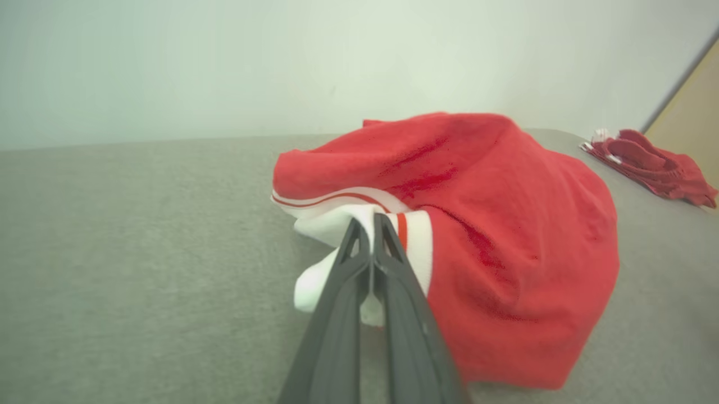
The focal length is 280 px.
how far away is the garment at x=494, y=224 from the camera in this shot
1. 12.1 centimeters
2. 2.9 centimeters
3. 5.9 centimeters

1. 12.1 centimeters

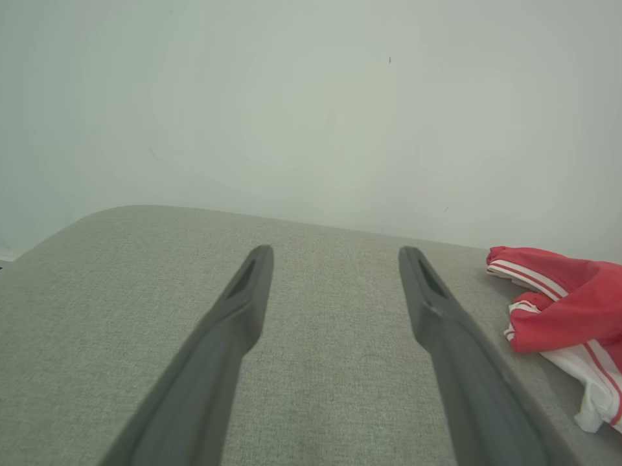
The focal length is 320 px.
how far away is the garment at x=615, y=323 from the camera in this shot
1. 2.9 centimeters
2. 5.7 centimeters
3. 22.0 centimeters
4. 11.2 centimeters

3. 22.0 centimeters

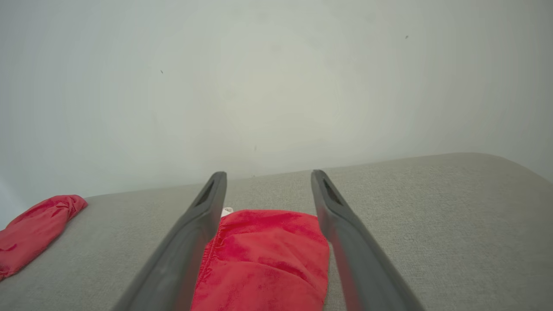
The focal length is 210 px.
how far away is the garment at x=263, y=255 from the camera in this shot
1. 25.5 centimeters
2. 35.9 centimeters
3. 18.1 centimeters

3. 18.1 centimeters

